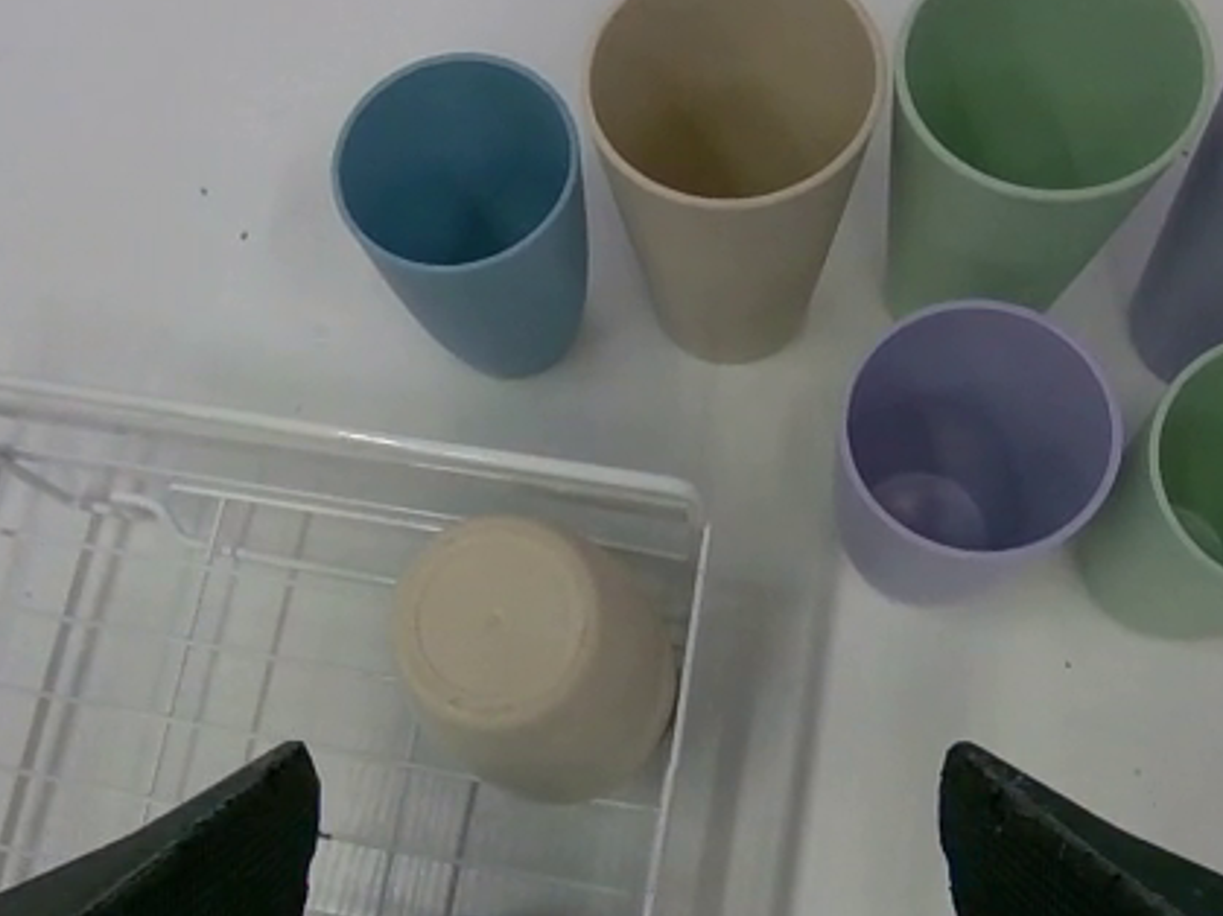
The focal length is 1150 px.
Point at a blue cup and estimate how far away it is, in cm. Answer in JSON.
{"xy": [456, 167], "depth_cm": 40.1}
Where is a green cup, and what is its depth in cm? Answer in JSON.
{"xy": [1055, 74], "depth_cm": 36.4}
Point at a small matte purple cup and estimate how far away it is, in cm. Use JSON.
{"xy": [982, 424], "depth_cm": 38.2}
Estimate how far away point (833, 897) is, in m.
0.392
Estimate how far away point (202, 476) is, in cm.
44.6
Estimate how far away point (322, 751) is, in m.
0.418
